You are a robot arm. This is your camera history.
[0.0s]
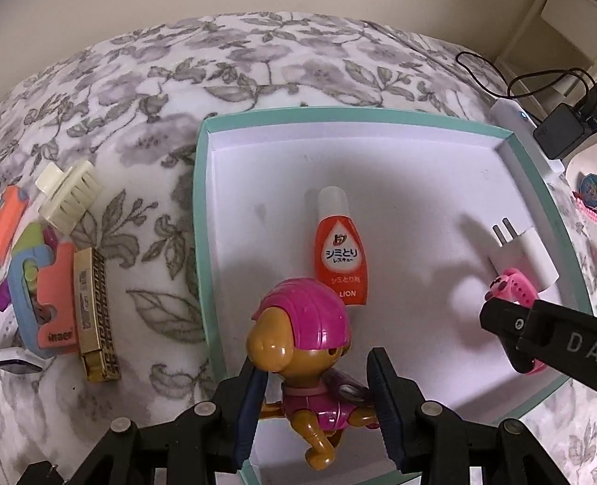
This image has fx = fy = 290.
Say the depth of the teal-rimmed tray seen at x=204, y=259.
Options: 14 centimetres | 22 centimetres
14 centimetres
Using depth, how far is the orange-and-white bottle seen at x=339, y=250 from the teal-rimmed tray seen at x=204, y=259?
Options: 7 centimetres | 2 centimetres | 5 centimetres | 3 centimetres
7 centimetres
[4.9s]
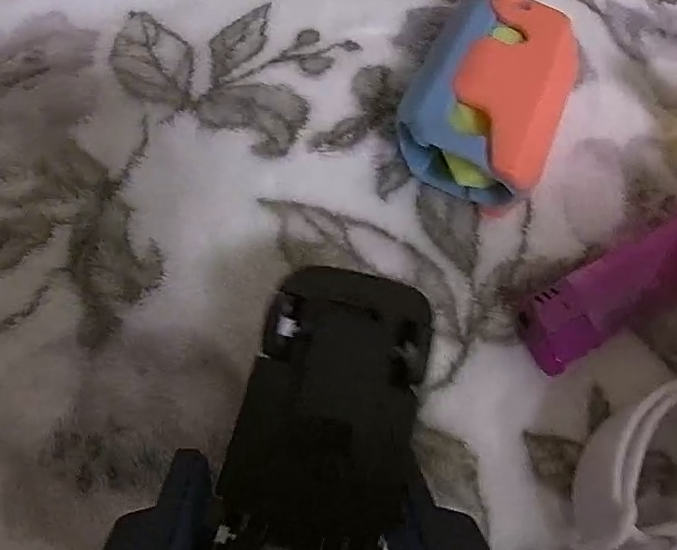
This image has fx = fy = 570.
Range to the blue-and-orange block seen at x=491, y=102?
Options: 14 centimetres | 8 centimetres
14 centimetres
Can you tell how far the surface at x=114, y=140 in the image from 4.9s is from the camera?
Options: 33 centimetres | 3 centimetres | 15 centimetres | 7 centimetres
15 centimetres
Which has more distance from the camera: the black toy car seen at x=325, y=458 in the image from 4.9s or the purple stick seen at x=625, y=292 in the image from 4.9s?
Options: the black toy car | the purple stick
the purple stick
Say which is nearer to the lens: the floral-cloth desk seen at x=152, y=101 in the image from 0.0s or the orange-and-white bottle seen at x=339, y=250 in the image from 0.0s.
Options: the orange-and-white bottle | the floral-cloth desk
the orange-and-white bottle
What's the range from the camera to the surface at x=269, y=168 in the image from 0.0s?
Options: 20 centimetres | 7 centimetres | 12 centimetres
20 centimetres
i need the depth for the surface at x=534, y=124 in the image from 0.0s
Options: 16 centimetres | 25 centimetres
25 centimetres
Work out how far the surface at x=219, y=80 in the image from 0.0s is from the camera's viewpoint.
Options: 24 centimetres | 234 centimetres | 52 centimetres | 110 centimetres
24 centimetres
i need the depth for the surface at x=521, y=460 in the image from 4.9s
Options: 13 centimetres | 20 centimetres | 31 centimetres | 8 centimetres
13 centimetres
